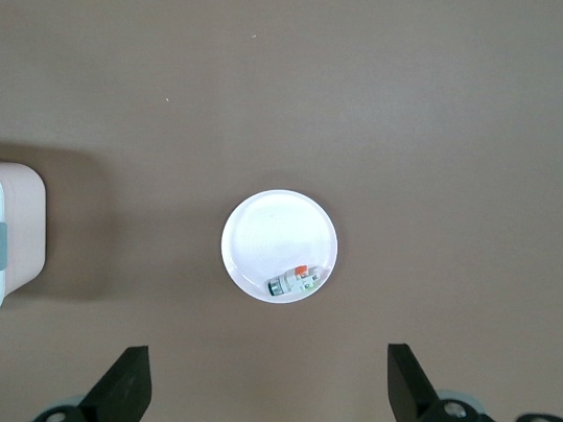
I need to know: is the pink plate at pixel [274, 229] over 120 cm from the camera? (yes/no)
Answer: No
Depth to the spot at [383, 296], please. (in centimetres)
Answer: 66.4 cm
What distance is the spot at [290, 187] from the camera at, in centimetres?
Answer: 64.8 cm
How far away from the viewer does the spot at [117, 211] sit, in centimetres?
Answer: 67.0 cm
What is the distance between the camera and the spot at [233, 54], in centimetres?
Answer: 62.3 cm
